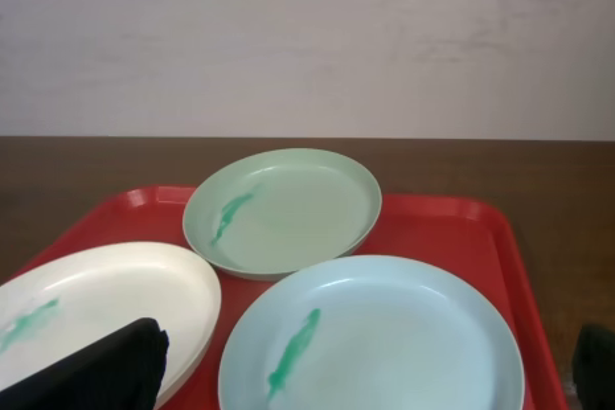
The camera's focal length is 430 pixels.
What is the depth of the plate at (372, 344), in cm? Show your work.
Actual size ≈ 18.7 cm
Edge pixels: (229, 339), (513, 339)
Apparent size = 513 − 229 = 284 px
Depth = focal length × actual size ÷ apparent size = 430 × 18.7 ÷ 284 = 28.3 cm
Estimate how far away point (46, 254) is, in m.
0.380
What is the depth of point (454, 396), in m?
0.262
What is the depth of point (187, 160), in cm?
56.6
